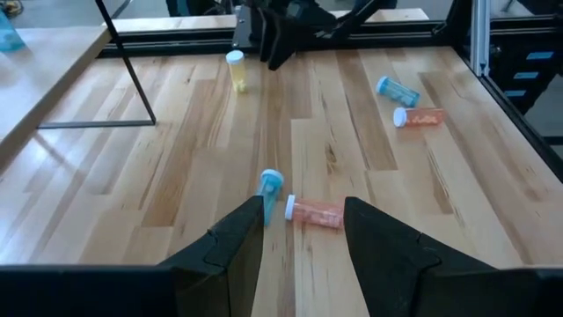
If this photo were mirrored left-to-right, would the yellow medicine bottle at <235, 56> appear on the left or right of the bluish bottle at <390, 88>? right
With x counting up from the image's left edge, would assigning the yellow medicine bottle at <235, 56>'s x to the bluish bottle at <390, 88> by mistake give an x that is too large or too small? too small
